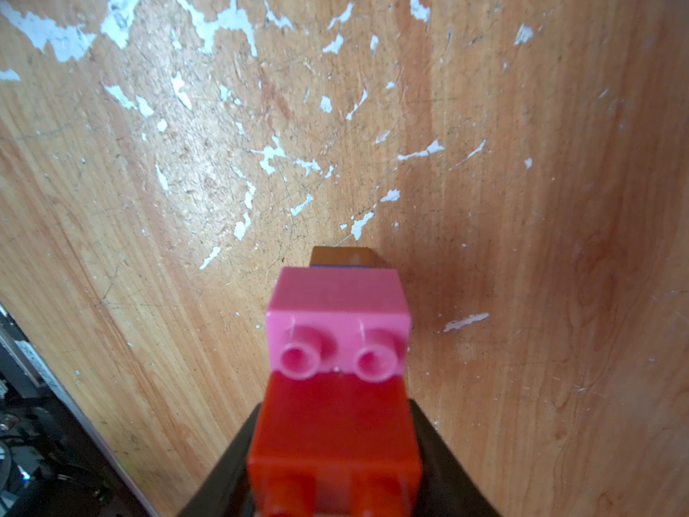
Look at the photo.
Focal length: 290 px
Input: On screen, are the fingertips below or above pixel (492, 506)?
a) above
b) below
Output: a
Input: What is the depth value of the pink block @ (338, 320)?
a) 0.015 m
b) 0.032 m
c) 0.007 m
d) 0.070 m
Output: d
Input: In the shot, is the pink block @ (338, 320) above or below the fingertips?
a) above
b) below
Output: a
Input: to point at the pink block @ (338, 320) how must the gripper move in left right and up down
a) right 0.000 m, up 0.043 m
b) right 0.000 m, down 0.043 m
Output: a
